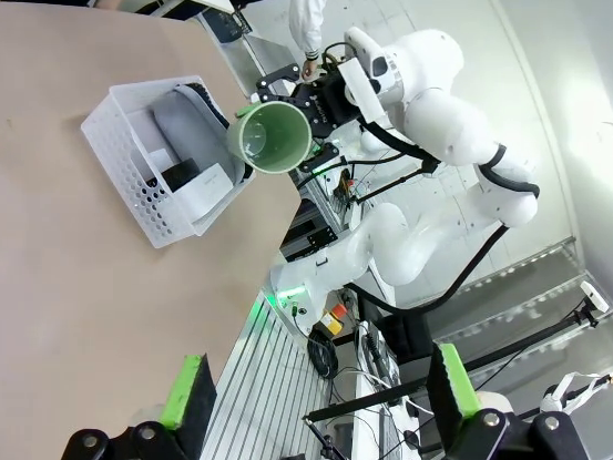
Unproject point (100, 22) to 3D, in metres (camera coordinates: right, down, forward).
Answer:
(-0.349, -0.359, 0.565)

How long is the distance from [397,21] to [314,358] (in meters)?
2.431

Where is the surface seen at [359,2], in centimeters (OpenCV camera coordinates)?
(39.3, -162.6, 256.3)

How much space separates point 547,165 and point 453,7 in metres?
1.377

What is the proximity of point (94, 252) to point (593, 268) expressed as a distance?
3532mm

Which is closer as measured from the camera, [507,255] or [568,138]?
[568,138]

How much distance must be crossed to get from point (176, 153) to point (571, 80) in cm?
239.1

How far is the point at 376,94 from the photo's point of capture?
49.2 cm

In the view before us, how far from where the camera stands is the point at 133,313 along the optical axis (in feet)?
1.380

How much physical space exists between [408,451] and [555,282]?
238.8cm

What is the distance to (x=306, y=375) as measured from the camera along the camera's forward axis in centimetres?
104.8

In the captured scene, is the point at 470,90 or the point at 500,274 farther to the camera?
the point at 500,274

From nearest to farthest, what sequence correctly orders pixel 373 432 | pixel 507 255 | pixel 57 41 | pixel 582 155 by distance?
pixel 57 41 → pixel 373 432 → pixel 582 155 → pixel 507 255

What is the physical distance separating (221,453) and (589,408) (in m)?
2.350

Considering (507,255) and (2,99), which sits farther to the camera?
(507,255)

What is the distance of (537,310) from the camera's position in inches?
108.91

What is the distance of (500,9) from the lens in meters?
2.314

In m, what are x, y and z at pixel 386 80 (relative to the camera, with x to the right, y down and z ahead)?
(0.104, -0.194, 0.492)

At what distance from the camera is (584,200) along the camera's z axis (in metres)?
2.501

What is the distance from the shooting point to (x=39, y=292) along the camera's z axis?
315 millimetres

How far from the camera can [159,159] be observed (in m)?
0.587

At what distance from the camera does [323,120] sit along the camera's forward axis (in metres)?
0.512

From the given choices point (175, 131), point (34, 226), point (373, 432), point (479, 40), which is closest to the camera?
point (34, 226)
